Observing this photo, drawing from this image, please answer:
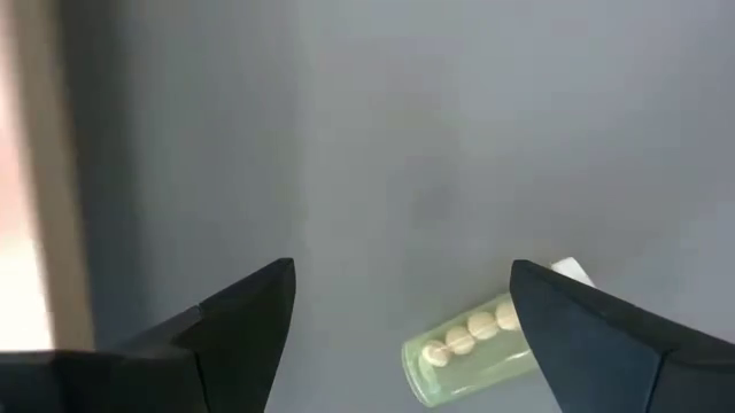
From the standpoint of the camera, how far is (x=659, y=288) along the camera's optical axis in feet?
0.398

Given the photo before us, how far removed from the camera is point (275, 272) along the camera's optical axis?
0.094 m

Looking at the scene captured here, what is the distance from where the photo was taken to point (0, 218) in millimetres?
98

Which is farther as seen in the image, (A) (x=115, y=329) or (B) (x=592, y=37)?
(A) (x=115, y=329)

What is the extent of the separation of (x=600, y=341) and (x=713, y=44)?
9.5cm

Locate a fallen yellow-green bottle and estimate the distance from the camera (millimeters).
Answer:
(473,347), 133 millimeters

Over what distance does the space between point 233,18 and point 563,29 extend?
104 mm

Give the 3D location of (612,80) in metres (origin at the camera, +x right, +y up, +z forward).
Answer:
(0.072, 0.039, 0.110)

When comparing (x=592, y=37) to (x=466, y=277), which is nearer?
(x=592, y=37)

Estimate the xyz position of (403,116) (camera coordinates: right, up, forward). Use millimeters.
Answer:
(11, 31, 122)

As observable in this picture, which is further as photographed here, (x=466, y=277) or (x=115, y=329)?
(x=115, y=329)

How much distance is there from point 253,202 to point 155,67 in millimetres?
59

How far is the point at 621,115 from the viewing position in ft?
0.366

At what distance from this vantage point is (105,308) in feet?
0.521

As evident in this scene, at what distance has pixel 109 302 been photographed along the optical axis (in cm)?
15.8

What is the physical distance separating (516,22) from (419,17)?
0.029m

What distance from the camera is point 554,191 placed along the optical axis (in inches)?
4.71

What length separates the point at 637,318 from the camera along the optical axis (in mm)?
69
